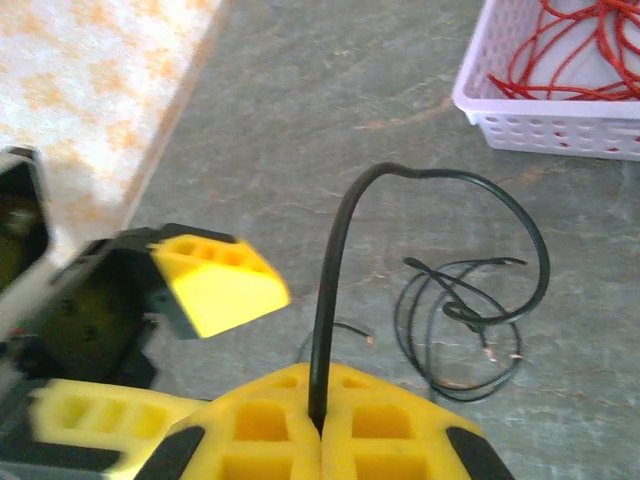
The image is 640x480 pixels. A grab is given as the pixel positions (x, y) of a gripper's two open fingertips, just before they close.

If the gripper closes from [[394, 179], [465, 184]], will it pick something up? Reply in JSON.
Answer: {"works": true}

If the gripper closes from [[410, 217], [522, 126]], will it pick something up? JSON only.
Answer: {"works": true}

